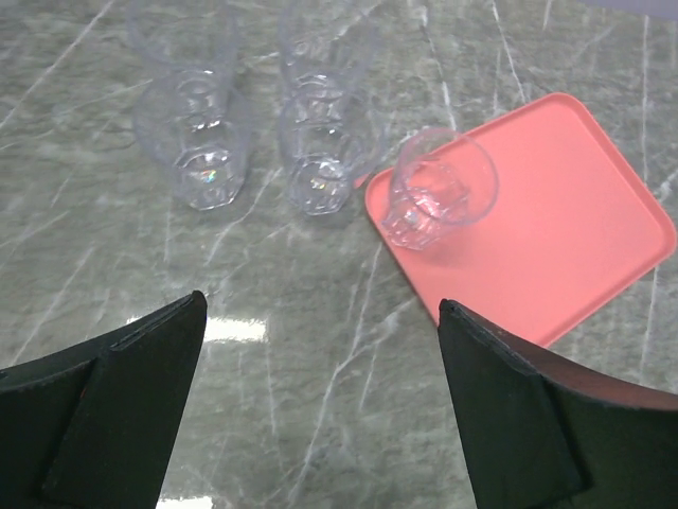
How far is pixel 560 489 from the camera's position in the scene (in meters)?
0.070

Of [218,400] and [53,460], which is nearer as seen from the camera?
[53,460]

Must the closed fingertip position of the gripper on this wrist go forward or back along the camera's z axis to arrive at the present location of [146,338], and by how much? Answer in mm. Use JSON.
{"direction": "back", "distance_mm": 45}

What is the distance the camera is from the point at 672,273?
448mm

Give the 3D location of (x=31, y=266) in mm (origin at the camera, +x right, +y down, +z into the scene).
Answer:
(-248, 8, 333)

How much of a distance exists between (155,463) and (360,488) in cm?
26.2

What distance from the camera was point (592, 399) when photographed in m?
0.062

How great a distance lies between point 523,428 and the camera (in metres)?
0.081

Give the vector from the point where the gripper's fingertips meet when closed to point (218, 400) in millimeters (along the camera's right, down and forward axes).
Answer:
(-89, 96, 180)

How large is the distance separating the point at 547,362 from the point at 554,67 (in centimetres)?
54.0

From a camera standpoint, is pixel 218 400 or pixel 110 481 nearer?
pixel 110 481

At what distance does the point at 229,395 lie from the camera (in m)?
0.332

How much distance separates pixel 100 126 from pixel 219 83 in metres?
0.119

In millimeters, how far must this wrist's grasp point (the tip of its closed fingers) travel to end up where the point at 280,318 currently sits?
215

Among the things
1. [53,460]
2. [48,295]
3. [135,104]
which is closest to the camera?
[53,460]

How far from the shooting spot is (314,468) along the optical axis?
327 millimetres

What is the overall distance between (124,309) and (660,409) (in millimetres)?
359

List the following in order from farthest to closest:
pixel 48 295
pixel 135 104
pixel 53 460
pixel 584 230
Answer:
pixel 584 230 → pixel 135 104 → pixel 48 295 → pixel 53 460

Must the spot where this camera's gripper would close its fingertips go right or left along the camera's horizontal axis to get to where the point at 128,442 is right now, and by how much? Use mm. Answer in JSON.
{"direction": "left", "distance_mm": 43}

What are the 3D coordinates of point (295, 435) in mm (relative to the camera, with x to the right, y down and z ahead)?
(-34, 143, 332)

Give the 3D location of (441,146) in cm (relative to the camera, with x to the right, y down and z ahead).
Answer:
(10.9, -11.6, 43.7)

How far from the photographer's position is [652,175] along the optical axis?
1.592 ft

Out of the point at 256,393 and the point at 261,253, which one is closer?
the point at 256,393

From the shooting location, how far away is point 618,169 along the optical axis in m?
0.472

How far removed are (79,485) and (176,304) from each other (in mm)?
60

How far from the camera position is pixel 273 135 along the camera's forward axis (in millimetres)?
408

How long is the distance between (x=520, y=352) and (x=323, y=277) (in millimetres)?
286
